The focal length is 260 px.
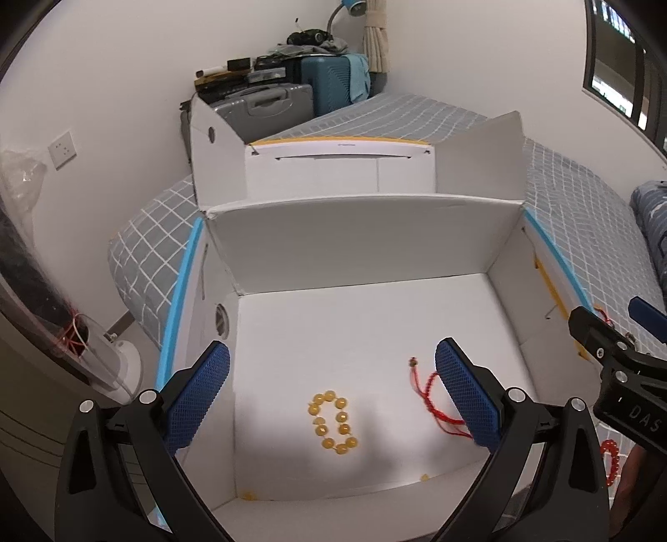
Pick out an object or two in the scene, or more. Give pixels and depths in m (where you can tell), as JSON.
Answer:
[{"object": "red cord bracelet", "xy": [434, 400]}, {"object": "open white cardboard box", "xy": [359, 250], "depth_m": 0.251}, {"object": "yellow bead bracelet", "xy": [334, 423]}]

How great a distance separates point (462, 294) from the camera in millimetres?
286

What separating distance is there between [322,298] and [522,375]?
0.252 m

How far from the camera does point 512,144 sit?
0.728 ft

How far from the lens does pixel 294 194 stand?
407mm

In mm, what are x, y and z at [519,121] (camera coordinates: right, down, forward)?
(222, -180, 201)

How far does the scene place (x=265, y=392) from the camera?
0.214 metres

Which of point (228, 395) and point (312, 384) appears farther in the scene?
point (312, 384)

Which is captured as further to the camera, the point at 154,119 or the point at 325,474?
the point at 154,119

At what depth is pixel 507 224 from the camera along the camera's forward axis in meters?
0.240

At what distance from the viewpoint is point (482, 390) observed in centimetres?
6.9

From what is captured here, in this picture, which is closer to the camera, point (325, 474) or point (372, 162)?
point (325, 474)

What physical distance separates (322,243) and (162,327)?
232 millimetres

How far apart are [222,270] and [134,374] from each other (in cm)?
83.5

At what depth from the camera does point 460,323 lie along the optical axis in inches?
10.29

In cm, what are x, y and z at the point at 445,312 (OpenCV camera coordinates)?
(13.0, 4.4, 27.1)

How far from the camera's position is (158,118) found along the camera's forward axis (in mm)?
592

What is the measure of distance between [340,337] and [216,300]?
0.126 meters
